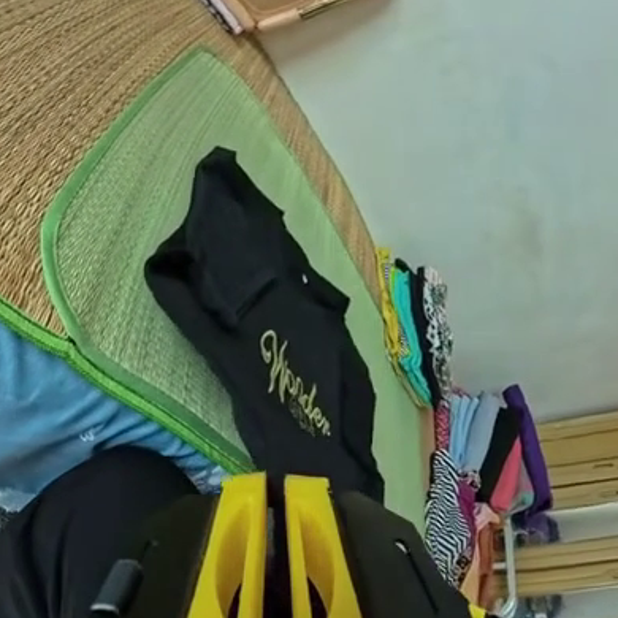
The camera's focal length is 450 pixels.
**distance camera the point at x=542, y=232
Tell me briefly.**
5.2 feet from the camera.

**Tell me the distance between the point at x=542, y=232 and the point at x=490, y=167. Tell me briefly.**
Approximately 1.1 feet.

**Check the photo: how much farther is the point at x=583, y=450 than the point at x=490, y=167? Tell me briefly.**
Close to 2.3 feet.

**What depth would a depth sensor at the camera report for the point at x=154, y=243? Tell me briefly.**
I'd estimate 1.7 feet.

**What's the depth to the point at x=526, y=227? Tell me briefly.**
About 5.2 feet.

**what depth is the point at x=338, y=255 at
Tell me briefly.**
I'd estimate 4.0 feet.

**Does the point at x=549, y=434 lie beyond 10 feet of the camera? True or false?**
false

